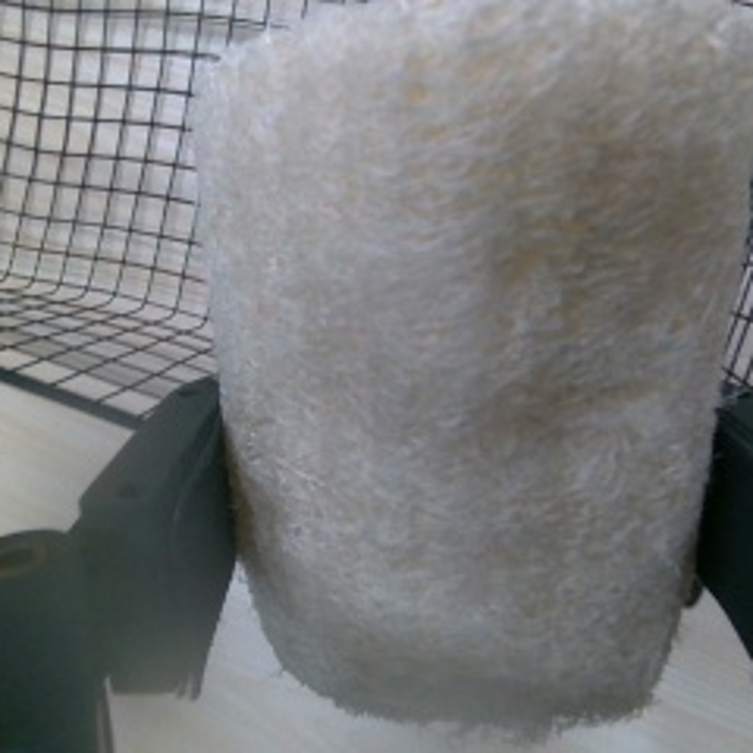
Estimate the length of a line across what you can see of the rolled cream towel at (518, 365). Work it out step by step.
Real size ≈ 5.2 cm
Opposite edges: (218, 365), (716, 365)
Size in pixels = 716 − 218 = 498 px
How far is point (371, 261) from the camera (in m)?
0.061
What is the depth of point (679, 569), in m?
0.078
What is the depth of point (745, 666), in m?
0.215
